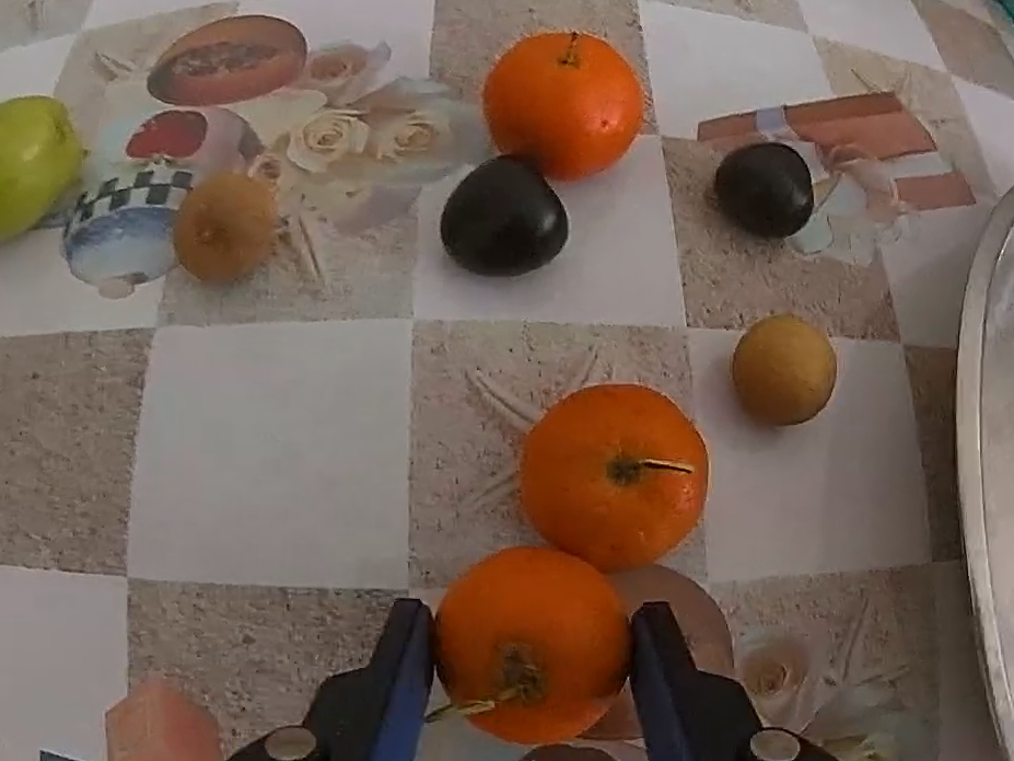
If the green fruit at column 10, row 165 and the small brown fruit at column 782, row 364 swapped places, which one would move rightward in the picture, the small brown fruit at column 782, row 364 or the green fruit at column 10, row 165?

The green fruit

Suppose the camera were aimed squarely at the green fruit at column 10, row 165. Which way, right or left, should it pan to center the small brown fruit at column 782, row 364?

Right

